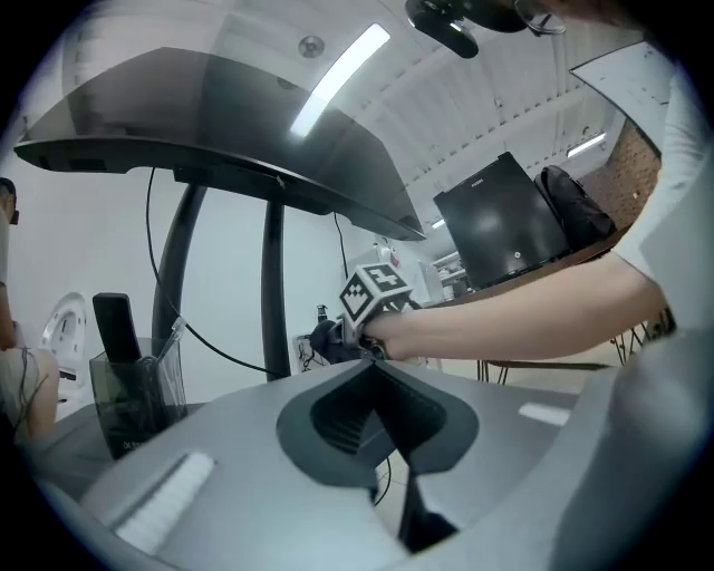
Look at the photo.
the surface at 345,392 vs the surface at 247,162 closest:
the surface at 345,392
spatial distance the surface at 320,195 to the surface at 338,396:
38.6 centimetres
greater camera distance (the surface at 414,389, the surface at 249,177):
the surface at 249,177
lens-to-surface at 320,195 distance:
35.2 centimetres
